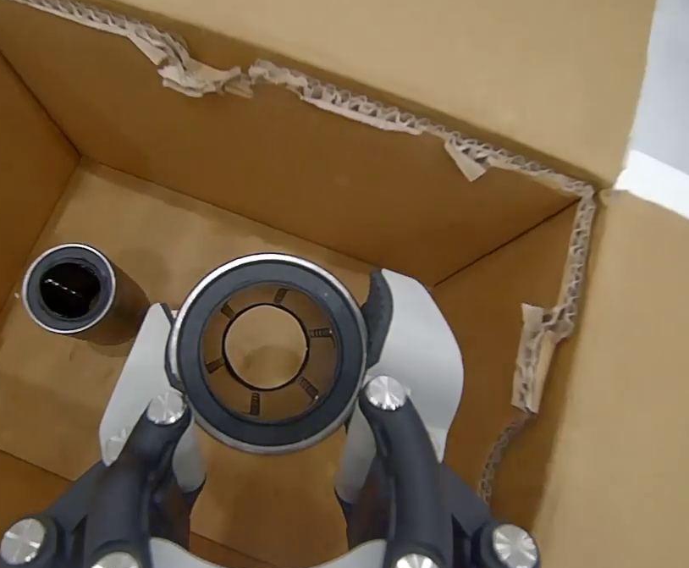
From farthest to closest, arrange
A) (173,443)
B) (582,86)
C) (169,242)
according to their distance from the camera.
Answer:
1. (169,242)
2. (582,86)
3. (173,443)

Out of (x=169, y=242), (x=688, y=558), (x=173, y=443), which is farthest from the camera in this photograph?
(x=169, y=242)

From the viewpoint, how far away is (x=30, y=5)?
0.486ft

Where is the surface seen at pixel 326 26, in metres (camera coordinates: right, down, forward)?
(-0.008, -0.099, 0.158)

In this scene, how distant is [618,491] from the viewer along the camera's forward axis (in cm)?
13.8

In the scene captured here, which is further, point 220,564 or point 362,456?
point 220,564

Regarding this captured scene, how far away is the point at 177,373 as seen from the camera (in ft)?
0.303

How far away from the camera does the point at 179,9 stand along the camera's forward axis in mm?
151

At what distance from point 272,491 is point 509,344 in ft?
0.590

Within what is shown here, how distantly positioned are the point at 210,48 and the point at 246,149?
0.058 metres

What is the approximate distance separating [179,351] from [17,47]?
0.666 ft

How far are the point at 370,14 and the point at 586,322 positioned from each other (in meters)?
0.141

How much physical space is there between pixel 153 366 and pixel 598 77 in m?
0.197

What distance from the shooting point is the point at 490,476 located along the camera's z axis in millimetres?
161

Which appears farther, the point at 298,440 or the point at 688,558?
the point at 688,558

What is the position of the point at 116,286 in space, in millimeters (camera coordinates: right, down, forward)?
(-125, 1, 204)

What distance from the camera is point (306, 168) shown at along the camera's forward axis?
0.696 ft

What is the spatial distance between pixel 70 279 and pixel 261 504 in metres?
0.186

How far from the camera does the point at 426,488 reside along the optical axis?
70 millimetres

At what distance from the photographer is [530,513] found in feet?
0.449

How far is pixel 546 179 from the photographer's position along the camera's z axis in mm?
168

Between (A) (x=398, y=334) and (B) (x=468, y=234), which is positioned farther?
(B) (x=468, y=234)

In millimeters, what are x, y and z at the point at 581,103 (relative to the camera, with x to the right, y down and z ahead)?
(92, -71, 169)
